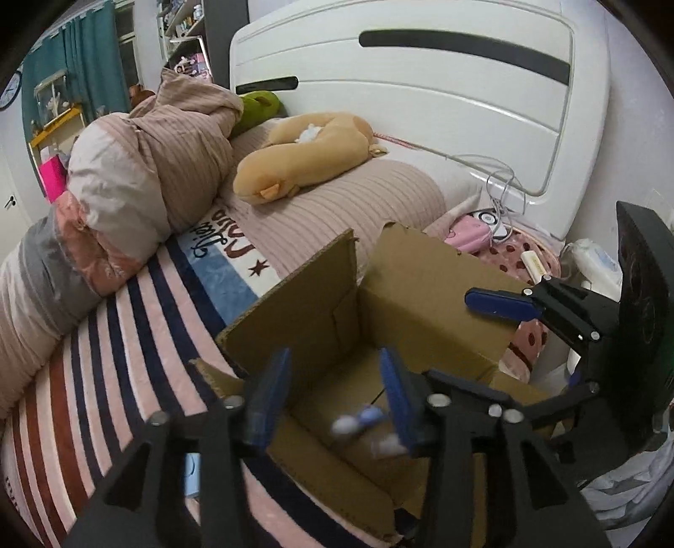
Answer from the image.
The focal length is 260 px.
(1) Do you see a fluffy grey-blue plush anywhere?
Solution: no
(2) distance camera the point at (477,417)
A rough figure will do. Reply in plain English.
Solution: It's 0.07 m away.
(3) How much distance separates the camera from the pink case at (468,234)? A rough figure will do. Reply in plain English.
Solution: Looks like 0.39 m.
(4) How far from the camera would you say the point at (363,170) is? A rough figure will do. Reply in plain English.
Solution: I'd say 0.44 m.
